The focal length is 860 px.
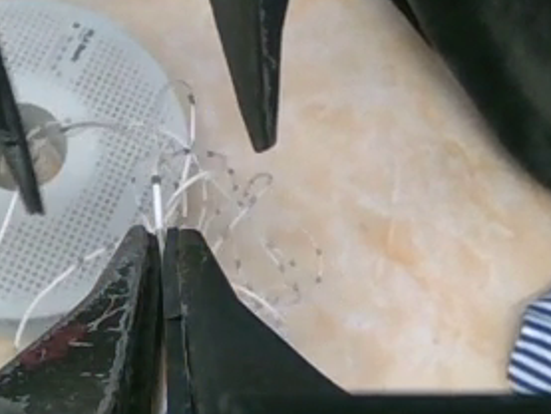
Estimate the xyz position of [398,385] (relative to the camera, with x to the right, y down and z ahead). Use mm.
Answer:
(77, 113, 574)

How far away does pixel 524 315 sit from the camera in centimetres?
61.4

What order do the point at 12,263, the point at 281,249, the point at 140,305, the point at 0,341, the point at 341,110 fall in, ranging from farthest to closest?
1. the point at 341,110
2. the point at 281,249
3. the point at 0,341
4. the point at 12,263
5. the point at 140,305

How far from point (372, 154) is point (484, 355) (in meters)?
0.15

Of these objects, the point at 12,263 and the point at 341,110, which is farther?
the point at 341,110

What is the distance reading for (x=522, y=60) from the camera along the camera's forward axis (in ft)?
1.86

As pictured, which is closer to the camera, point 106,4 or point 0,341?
point 0,341

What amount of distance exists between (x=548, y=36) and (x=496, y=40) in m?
0.04

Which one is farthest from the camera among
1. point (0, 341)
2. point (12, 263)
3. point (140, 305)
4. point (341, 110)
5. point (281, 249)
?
point (341, 110)

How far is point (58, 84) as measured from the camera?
502mm

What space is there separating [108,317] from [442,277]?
522 mm

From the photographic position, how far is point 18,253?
1.530 feet

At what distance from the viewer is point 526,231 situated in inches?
24.99

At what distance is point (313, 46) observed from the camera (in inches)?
25.01

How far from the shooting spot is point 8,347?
0.51 metres

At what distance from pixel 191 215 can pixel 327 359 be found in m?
0.13

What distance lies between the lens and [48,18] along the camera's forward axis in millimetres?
513

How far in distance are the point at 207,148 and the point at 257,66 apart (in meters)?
0.35

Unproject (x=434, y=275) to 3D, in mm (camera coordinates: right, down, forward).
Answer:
(106, 45, 605)

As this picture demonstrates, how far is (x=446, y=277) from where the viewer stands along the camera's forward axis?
60.6 centimetres

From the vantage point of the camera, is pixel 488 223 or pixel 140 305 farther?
pixel 488 223

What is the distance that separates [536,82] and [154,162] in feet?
0.82

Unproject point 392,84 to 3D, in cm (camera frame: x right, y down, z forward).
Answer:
(8.6, -9.1, 64.4)
